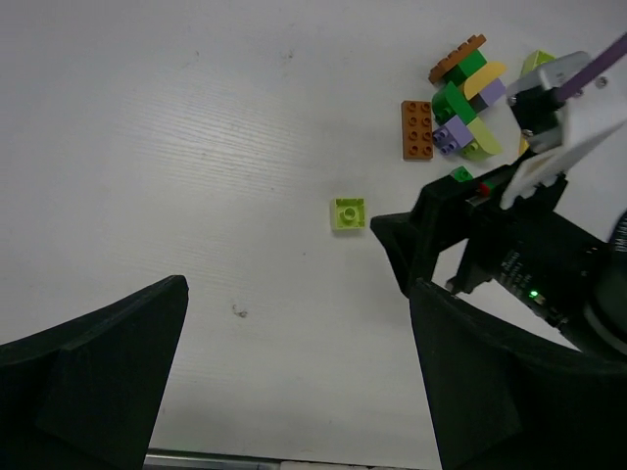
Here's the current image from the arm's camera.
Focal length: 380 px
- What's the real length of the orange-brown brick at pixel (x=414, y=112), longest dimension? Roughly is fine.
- Maybe 6 centimeters.
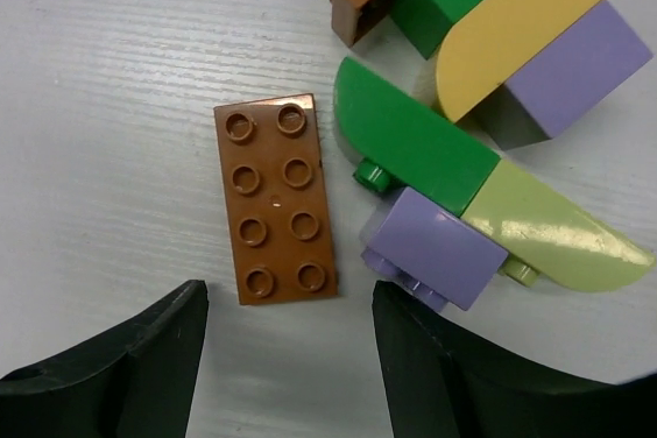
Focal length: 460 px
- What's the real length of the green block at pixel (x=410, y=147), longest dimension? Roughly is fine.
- Maybe 4 centimeters.
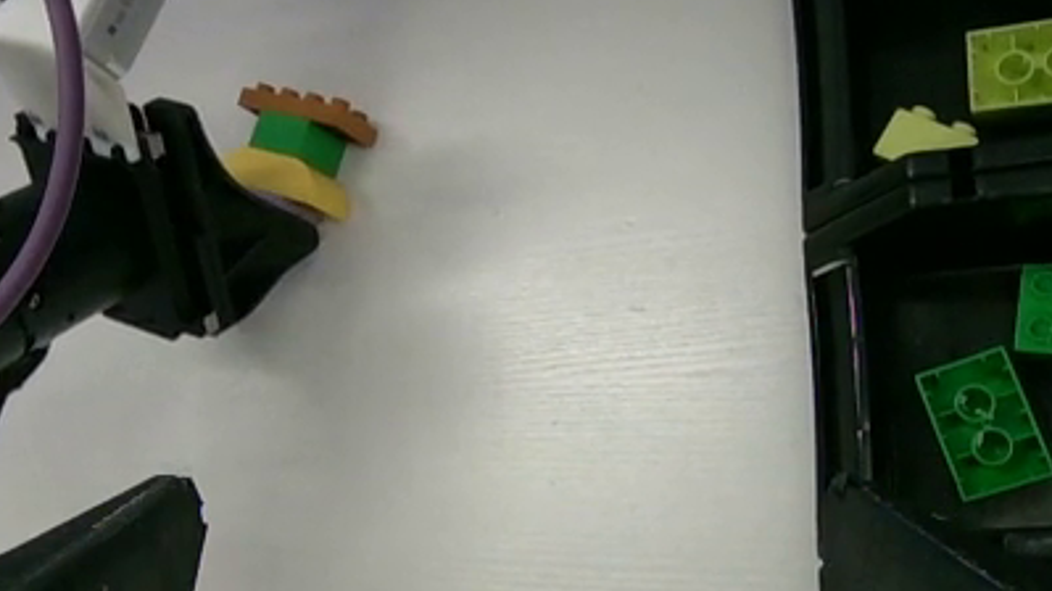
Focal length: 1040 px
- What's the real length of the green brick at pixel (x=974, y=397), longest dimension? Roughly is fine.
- Maybe 5 centimeters.
